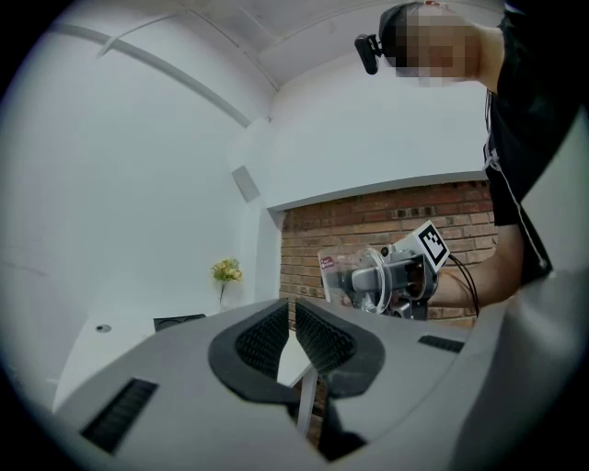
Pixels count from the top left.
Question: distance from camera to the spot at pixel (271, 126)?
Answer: 91.9 centimetres

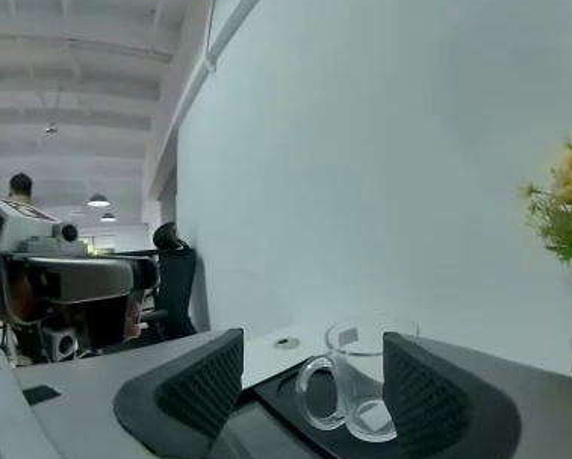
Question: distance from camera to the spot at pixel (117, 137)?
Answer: 352.6 centimetres

